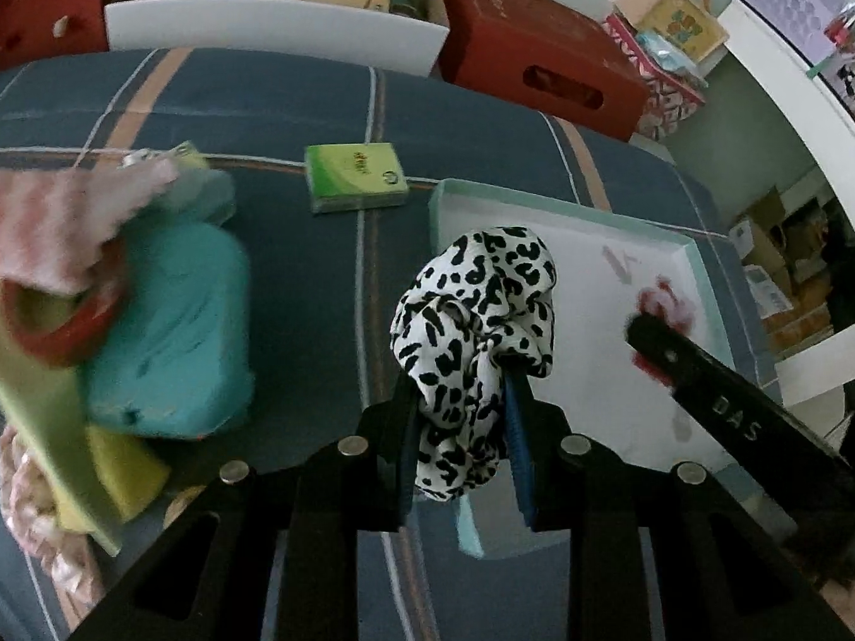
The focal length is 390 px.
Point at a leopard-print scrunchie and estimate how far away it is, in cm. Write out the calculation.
Location: (476, 320)
Opposite edges: (395, 359), (552, 367)
Span in pixels = sqrt((552 - 395)**2 + (367 - 359)**2) = 157 px
Actual span ~ 4.7 cm
Depth = focal length * actual span / span in pixels = 390 * 4.7 / 157 = 11.7 cm
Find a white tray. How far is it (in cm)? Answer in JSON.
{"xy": [694, 251], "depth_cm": 36.6}
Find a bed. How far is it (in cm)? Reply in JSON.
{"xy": [309, 320], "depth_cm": 21.0}
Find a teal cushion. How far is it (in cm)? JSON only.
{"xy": [170, 333], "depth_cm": 10.5}
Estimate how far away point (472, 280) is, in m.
0.11
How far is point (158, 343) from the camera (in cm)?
10.1
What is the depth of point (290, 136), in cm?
26.3
